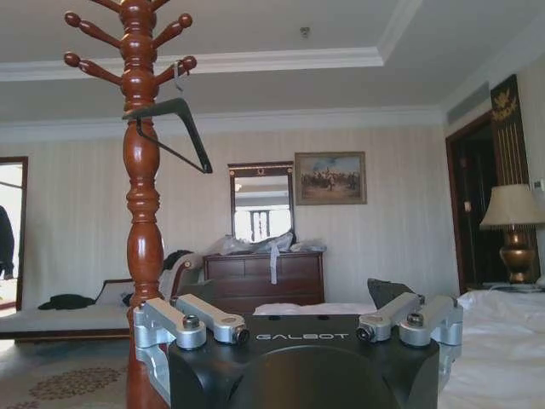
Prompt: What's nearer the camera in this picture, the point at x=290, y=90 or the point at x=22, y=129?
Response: the point at x=290, y=90

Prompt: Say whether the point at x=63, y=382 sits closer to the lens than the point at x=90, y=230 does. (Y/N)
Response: Y

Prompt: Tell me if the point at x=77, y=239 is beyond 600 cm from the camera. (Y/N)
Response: N

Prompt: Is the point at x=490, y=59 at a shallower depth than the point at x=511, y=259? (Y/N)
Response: N

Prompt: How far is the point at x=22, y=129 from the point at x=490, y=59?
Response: approximately 504 cm

